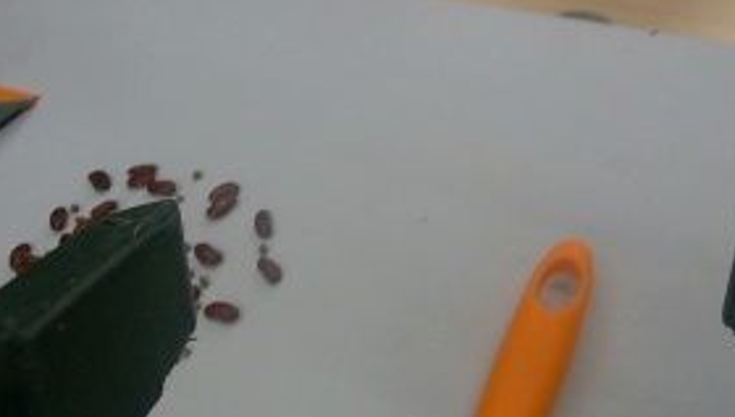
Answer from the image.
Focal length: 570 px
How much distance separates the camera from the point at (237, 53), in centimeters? 38.3
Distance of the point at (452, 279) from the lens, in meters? 0.238
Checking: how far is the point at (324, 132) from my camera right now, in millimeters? 316
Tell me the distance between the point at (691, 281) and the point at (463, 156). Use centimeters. 12.0
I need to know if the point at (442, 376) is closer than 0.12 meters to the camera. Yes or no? No.
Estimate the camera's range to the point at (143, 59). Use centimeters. 39.7
